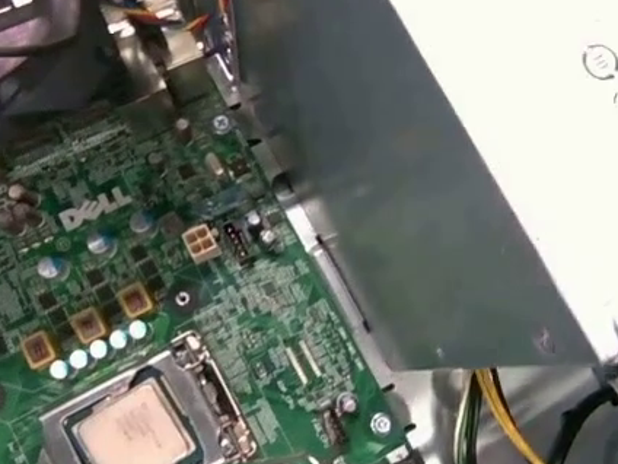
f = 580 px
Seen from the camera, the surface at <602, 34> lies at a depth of 9.3 cm.
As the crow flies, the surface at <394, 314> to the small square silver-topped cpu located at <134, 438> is 10.0 cm.
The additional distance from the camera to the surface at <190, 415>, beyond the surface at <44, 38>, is 3.7 cm.
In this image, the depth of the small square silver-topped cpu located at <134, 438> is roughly 20.0 cm.
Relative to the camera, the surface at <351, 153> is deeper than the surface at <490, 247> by 5.0 cm.
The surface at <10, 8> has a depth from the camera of 17.7 cm.
